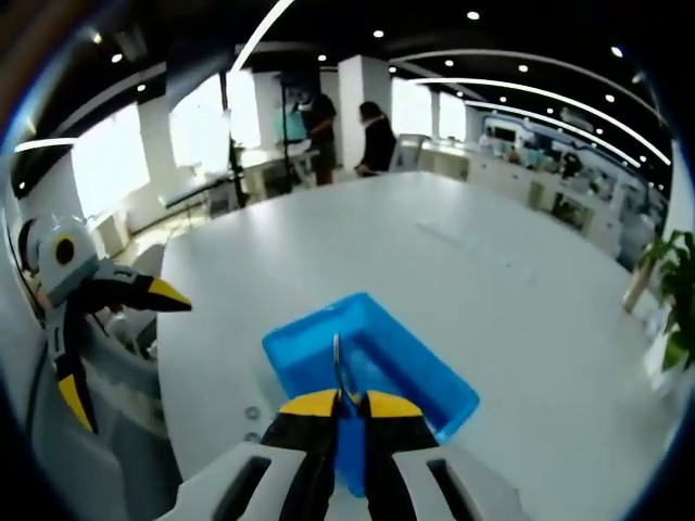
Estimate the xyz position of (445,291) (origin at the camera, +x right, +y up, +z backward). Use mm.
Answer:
(147, -21, -332)

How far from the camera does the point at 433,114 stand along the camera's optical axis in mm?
3532

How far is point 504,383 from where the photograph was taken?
202 mm

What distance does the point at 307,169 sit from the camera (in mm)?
2147

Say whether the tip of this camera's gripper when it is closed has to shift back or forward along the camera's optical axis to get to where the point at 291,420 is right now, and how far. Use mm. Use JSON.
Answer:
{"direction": "back", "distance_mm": 56}

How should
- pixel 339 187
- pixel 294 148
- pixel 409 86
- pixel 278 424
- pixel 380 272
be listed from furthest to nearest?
pixel 409 86, pixel 294 148, pixel 339 187, pixel 380 272, pixel 278 424

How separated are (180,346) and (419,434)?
323 millimetres

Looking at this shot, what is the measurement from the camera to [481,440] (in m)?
0.156

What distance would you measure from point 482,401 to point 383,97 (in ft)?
13.354

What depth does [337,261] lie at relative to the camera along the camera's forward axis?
403 mm

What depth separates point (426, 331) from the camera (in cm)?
27.4

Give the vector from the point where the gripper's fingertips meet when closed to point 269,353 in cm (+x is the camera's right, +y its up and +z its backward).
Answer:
(-7.7, -0.8, -6.9)

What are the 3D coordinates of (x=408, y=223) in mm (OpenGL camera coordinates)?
(140, 130, -527)

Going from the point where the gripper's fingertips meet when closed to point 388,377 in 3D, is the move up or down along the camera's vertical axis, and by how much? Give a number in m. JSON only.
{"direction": "down", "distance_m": 0.043}

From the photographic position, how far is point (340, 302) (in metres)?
0.248

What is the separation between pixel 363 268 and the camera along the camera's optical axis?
38.5 centimetres

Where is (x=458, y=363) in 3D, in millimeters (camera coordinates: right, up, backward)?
(126, -99, -234)

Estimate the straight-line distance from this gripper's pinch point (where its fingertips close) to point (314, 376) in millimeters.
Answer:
116

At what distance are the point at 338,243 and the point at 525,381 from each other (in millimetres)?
396

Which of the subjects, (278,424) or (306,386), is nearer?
(278,424)

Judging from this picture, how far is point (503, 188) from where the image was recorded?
1.855 metres

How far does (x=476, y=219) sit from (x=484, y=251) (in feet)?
0.598

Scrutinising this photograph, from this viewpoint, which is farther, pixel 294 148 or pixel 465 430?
pixel 294 148

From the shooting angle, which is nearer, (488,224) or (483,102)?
(488,224)

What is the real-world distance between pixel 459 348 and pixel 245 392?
25.2 centimetres

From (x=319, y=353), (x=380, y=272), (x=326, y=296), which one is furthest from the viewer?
(x=380, y=272)

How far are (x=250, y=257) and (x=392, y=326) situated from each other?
32.4cm
